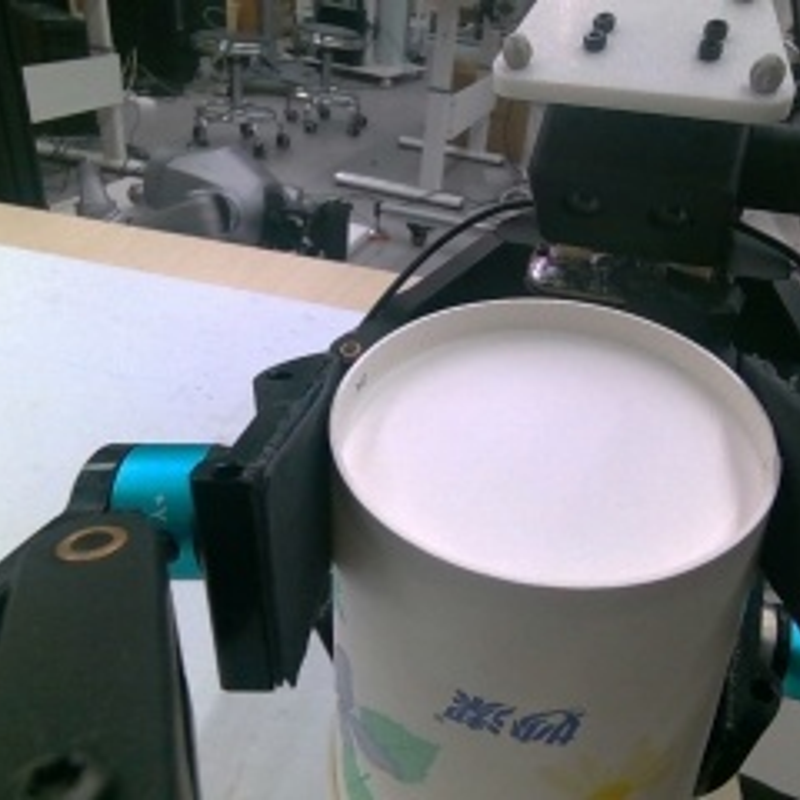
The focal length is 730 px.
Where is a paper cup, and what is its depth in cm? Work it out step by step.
Location: (555, 451)
Opposite edges: (335, 550), (755, 550)
Size in pixels = 755 - 335 = 420 px
Physical size ≈ 4.8 cm
Depth = focal length × physical size / size in pixels = 730 × 4.8 / 420 = 8.3 cm
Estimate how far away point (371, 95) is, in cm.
423.6
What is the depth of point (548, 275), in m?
0.171
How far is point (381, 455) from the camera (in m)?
0.087
